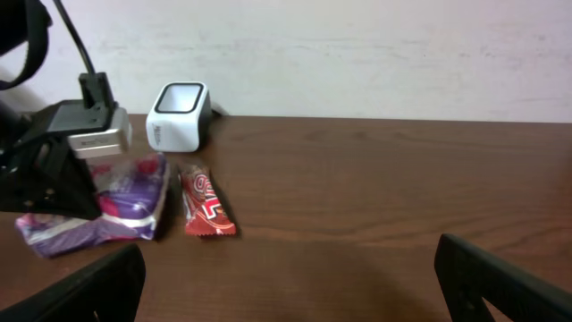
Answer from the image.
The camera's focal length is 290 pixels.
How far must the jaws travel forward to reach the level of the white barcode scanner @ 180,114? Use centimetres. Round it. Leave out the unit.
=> 38
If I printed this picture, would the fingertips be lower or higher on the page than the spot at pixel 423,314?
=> higher
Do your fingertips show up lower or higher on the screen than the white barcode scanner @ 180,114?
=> lower
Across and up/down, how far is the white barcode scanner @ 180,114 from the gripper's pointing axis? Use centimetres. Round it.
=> left: 17, then down: 6
